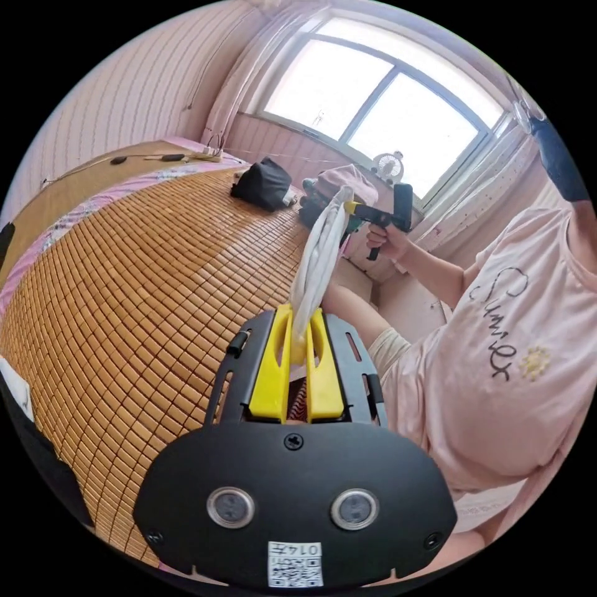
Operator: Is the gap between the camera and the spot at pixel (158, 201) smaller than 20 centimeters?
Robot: No.
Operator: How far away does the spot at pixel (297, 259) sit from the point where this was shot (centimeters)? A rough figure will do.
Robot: 64 centimeters from the camera.
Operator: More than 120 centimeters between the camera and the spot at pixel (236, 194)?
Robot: No.
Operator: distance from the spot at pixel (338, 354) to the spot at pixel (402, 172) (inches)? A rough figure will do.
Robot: Looks like 74 inches.
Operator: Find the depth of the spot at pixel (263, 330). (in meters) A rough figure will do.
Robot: Approximately 0.09 meters.
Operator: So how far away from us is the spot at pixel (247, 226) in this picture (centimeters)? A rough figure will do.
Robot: About 63 centimeters.
